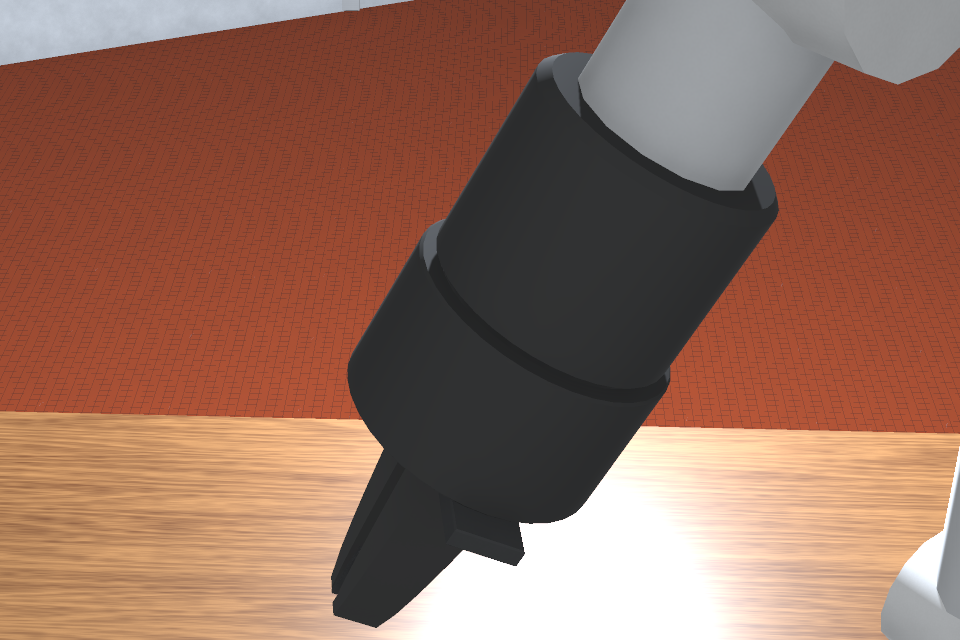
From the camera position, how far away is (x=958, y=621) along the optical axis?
32.93 inches

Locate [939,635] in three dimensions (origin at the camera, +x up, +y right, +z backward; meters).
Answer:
(-0.162, 0.236, -0.843)

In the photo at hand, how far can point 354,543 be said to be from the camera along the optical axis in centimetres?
50.7

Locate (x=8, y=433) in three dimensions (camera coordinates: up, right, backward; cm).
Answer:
(-8.3, -34.6, -120.5)

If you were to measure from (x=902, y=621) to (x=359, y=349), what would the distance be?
492mm

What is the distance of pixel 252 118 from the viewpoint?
134.98 inches

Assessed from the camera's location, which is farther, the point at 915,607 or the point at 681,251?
the point at 915,607

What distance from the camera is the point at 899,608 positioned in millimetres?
860

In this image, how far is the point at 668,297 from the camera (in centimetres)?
41.8

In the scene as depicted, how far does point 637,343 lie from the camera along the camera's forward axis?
0.426m

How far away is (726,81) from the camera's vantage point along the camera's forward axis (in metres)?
0.396

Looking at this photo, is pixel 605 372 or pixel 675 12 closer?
pixel 675 12

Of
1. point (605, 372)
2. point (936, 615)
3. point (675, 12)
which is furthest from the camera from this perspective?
point (936, 615)

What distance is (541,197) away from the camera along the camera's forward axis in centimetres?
41.2

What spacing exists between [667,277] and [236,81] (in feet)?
10.686

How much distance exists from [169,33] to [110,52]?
146 mm

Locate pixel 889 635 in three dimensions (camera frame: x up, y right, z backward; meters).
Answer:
(-0.168, 0.218, -0.874)

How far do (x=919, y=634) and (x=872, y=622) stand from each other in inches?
7.99

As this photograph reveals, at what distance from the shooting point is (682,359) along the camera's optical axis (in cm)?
270.8

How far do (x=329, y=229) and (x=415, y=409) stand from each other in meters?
2.628

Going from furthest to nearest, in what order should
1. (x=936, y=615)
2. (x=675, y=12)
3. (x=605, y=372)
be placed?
(x=936, y=615)
(x=605, y=372)
(x=675, y=12)

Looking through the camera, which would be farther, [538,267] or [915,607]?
[915,607]

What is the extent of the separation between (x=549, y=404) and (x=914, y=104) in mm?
3272
